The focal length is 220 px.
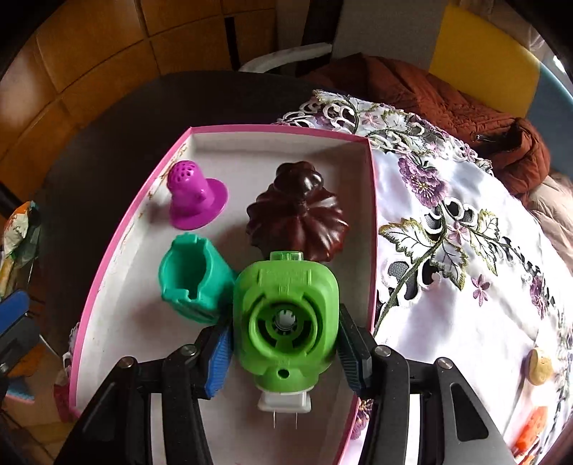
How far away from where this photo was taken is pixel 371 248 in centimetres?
12.8

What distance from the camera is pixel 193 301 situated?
87 millimetres

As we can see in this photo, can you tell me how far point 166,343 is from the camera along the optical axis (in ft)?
0.424

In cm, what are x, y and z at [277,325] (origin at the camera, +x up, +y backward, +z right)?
(-3.2, -9.1, -0.3)

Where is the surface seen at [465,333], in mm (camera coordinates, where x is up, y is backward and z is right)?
(-67, -122, 144)

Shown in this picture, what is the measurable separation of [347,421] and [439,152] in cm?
30.3

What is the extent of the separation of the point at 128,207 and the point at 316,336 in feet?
0.755

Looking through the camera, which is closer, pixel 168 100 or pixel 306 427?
pixel 306 427

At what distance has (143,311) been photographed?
140 mm

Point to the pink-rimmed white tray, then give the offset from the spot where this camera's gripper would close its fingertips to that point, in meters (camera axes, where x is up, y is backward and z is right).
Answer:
(118,247), offset (0.039, -0.015, -0.139)

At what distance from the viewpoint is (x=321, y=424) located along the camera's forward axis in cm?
10.3

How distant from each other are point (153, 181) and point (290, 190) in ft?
0.473

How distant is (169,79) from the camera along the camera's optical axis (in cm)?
41.5

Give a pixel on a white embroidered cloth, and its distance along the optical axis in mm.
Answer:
(448, 258), 154 mm

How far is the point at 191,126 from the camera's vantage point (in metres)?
0.256

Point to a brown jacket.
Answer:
(448,100)

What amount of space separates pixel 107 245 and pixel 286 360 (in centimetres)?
21.1

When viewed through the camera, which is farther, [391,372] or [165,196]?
[165,196]

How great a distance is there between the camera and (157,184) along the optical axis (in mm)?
176

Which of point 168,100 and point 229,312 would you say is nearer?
point 229,312
